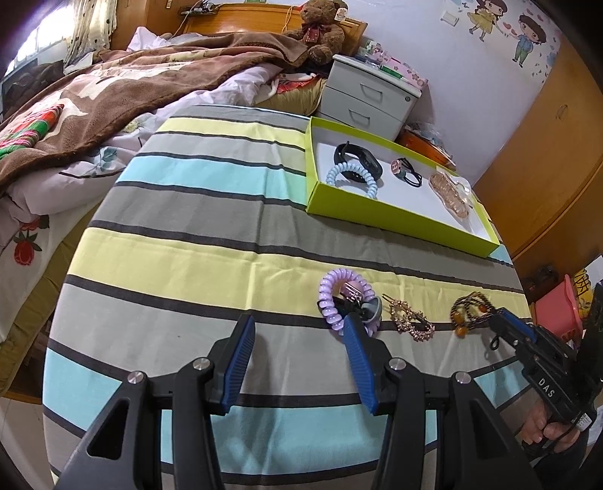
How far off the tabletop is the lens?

14.0 centimetres

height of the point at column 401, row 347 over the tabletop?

0.0 centimetres

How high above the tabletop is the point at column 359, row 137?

2.2 centimetres

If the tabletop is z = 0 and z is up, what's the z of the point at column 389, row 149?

2.1 centimetres

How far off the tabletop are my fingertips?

1.5 centimetres

